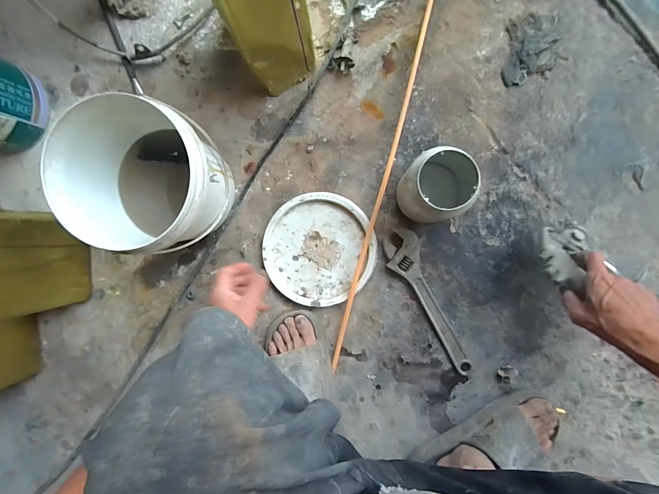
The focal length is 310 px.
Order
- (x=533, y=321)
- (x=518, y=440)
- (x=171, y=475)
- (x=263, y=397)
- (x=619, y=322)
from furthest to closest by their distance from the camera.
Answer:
(x=533, y=321) → (x=518, y=440) → (x=619, y=322) → (x=263, y=397) → (x=171, y=475)

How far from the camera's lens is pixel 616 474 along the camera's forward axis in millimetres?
532

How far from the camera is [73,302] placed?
597mm

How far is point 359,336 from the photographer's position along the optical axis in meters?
0.574

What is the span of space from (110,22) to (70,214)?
1.250 ft

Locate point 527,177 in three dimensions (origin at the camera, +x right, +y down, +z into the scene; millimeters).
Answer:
(344, -120, 537)

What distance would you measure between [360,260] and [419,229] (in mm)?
121

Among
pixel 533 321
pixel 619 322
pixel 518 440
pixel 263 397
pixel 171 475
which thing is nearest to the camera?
pixel 171 475

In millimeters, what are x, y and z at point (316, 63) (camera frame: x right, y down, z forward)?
(-22, -325, 564)

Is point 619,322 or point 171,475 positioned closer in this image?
point 171,475

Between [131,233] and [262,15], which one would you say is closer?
[262,15]

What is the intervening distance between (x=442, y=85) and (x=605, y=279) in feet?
1.287

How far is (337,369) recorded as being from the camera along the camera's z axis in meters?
0.582

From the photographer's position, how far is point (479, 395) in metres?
0.557

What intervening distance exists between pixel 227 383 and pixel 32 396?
727 mm

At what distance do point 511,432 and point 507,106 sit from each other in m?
0.545

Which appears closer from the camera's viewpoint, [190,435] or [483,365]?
[190,435]

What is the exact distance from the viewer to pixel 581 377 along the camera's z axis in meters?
0.526

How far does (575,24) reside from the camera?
527mm

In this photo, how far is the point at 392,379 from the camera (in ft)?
1.867

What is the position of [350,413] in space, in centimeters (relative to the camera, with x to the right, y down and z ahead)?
(4.1, 31.2, 57.9)

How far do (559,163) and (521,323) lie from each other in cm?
28.4

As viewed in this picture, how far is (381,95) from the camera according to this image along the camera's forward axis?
22.02 inches
